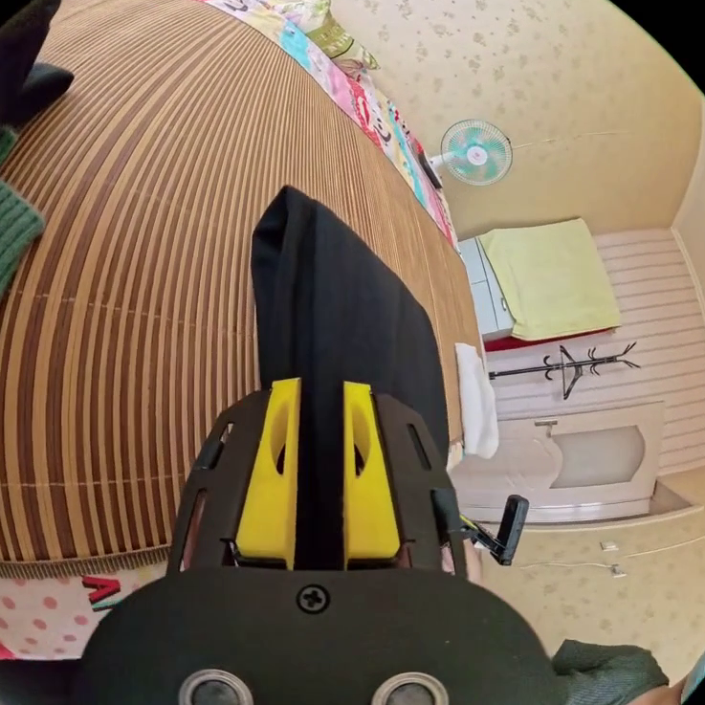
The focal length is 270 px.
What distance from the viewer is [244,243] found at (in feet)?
0.81

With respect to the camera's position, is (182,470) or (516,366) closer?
(182,470)

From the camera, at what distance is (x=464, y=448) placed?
32.03 inches

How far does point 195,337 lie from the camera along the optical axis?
18.5cm

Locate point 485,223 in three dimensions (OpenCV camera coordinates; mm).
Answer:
(1313, -1284, 2353)

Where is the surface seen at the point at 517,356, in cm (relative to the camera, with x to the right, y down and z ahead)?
(172.8, -0.3, 256.4)

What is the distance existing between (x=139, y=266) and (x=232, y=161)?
18.5 centimetres

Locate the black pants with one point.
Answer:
(341, 303)

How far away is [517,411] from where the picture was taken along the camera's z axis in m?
2.47

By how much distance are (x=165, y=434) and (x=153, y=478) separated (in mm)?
31

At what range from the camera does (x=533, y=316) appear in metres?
2.19

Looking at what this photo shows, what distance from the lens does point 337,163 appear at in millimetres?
494

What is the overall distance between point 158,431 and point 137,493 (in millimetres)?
44

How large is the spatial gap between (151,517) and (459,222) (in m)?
2.89

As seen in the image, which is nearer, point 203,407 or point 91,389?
point 91,389

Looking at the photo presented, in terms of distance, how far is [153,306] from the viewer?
15.9cm

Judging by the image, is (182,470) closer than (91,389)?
No

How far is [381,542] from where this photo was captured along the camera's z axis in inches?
2.28
